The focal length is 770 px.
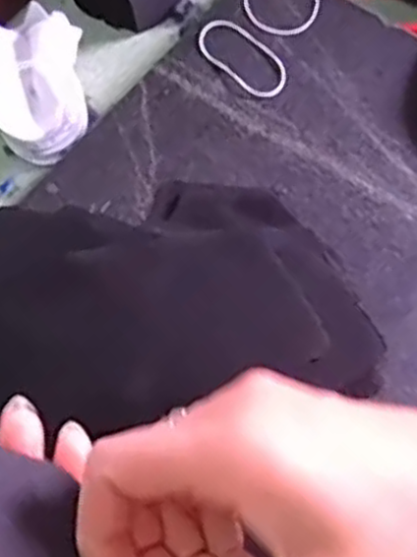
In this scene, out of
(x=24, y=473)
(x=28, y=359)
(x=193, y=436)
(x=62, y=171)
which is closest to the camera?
(x=193, y=436)

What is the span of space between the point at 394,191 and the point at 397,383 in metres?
0.116

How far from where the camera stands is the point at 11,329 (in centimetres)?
33.4

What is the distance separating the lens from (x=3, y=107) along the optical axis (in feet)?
1.508

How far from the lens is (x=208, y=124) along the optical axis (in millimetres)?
466

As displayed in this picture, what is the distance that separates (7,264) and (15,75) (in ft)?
0.590

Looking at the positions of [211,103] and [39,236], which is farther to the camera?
[211,103]

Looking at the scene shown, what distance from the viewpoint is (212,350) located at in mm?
335

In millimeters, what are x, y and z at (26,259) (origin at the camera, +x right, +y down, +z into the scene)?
(-82, -9, 345)

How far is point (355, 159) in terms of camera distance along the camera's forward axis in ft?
1.518

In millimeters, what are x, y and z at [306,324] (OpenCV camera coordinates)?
(43, 19, 343)

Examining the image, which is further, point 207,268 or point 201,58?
point 201,58

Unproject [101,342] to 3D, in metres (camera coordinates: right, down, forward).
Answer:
(-0.045, 0.026, 0.329)

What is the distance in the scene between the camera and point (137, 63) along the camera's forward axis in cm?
51.8

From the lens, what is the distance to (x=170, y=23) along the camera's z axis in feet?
1.744

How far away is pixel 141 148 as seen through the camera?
45.7 centimetres

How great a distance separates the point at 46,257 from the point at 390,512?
18.8cm

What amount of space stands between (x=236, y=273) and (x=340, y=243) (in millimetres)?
107

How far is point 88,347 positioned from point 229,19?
10.91 inches

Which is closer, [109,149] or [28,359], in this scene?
[28,359]

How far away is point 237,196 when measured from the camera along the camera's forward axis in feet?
1.433

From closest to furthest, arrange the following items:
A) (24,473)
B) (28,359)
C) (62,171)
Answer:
1. (24,473)
2. (28,359)
3. (62,171)

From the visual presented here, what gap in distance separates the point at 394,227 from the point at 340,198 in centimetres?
3.5
